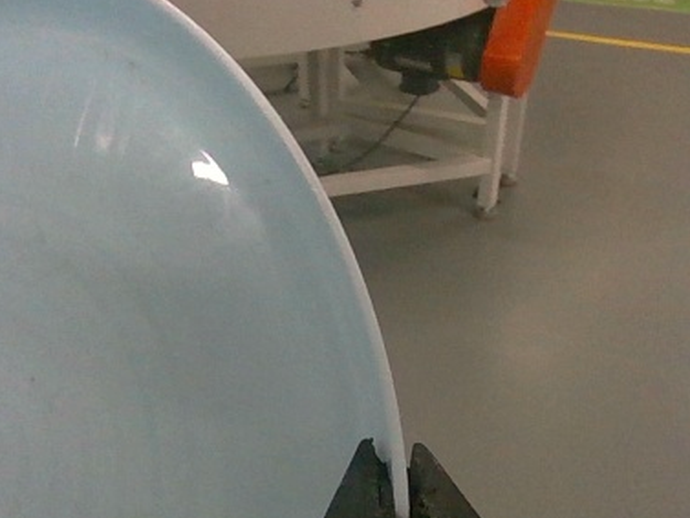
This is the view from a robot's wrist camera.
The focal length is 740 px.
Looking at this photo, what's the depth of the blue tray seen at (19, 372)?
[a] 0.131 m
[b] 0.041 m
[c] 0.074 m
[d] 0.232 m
[a]

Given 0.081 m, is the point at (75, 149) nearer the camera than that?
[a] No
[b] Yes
[a]

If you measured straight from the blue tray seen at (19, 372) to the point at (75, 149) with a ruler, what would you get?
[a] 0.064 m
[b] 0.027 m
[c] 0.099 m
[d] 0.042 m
[d]

